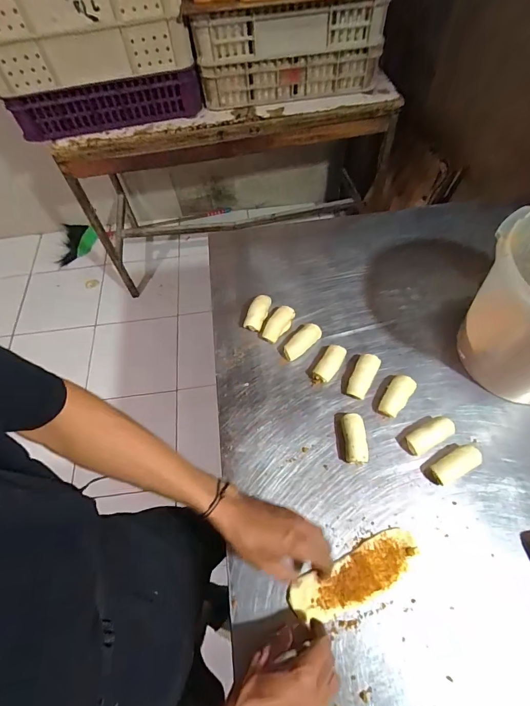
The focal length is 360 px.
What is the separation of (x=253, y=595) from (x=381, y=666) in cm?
17.7

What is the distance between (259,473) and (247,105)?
1.35m

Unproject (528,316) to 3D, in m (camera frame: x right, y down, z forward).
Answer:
(0.365, -0.050, 0.503)

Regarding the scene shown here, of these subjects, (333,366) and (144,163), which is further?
(144,163)

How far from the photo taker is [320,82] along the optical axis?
4.360ft

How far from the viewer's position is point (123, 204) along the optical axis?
1.95m

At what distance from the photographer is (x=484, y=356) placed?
0.62 m

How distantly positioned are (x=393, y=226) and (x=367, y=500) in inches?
24.70

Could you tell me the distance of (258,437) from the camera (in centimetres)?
61.5

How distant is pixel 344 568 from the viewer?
505mm

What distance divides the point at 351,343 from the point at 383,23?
1.27 m

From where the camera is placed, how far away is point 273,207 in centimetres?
224.1

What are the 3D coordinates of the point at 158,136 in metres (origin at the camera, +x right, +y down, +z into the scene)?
(-0.368, -0.746, 1.249)

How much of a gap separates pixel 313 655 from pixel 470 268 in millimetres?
723

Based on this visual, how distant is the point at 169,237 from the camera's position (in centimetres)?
210.0

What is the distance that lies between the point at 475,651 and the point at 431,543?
12.4 cm

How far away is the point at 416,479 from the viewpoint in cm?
56.8

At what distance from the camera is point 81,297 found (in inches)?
80.21

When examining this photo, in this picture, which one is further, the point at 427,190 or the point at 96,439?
the point at 427,190

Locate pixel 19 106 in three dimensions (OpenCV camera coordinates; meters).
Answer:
(-0.754, -0.758, 1.114)

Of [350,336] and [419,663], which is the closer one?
[419,663]

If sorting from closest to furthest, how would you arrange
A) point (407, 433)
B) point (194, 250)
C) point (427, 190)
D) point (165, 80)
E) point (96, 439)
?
point (96, 439), point (407, 433), point (165, 80), point (427, 190), point (194, 250)

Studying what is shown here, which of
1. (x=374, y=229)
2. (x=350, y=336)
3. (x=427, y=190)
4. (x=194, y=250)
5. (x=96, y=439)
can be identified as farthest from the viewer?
(x=194, y=250)
